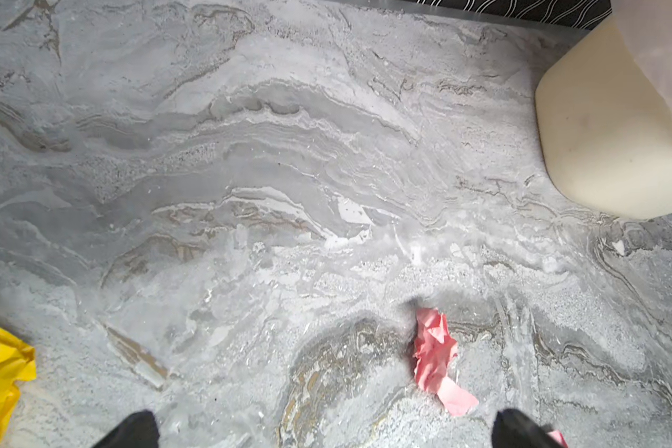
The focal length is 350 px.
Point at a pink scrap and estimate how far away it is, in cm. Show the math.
Position in the image: (433, 344)
Endpoints: (415, 370), (457, 355)
Span in pixels = sqrt((457 - 415)^2 + (370 - 355)^2) = 45 px
Actual span: about 3.4 cm
Depth = focal length * actual span / span in pixels = 350 * 3.4 / 45 = 26.4 cm
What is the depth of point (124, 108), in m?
0.263
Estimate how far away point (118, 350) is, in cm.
21.8
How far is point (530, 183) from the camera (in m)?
0.406
